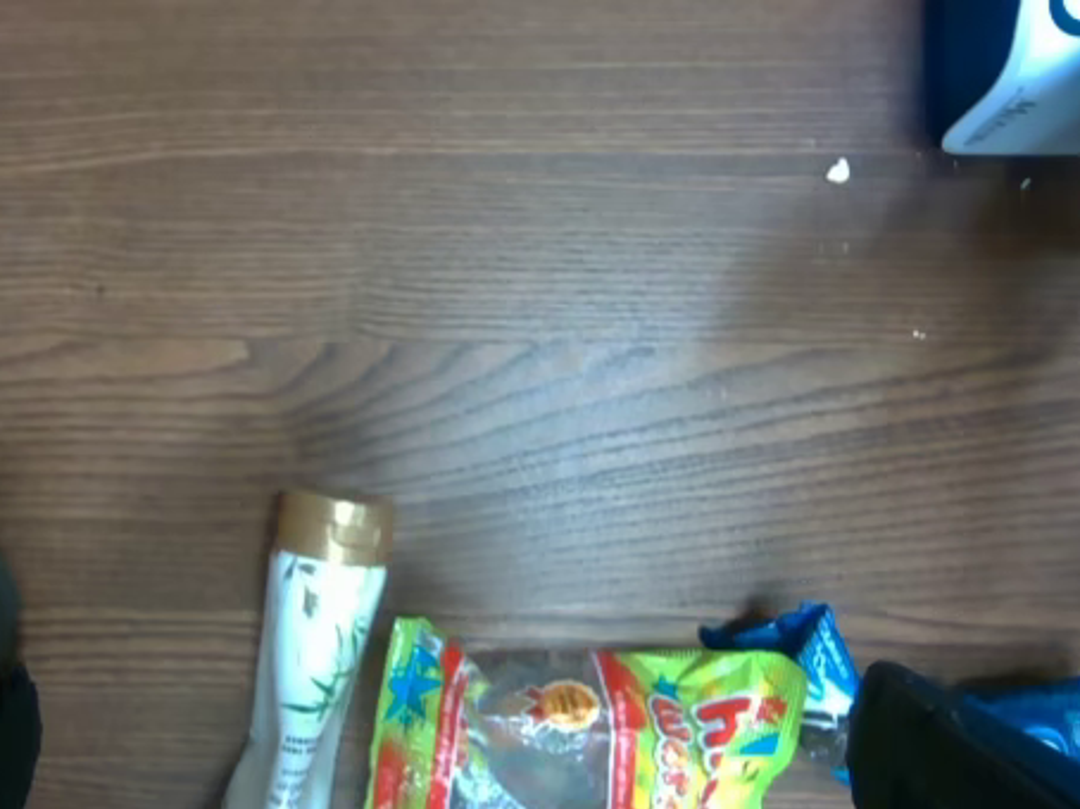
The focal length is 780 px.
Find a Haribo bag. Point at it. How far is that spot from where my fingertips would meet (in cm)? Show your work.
Where the fingertips would meet: pixel (427, 703), depth ≈ 9.5 cm
Haribo bag: pixel (555, 753), depth ≈ 30.6 cm
Ahead = object depth - fingertip depth = 30.6 - 9.5 = 21.1 cm
Right of the fingertips ≈ 4.9 cm
Down from the fingertips ≈ 9.5 cm
Distance = sqrt(ahead^2 + right^2 + down^2) = sqrt(21.1^2 + 4.9^2 + 9.5^2) = 23.7 cm
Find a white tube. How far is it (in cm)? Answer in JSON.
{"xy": [327, 572], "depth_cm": 29.9}
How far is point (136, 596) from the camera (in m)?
0.347
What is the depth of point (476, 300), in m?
0.358
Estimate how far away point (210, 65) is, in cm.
36.3
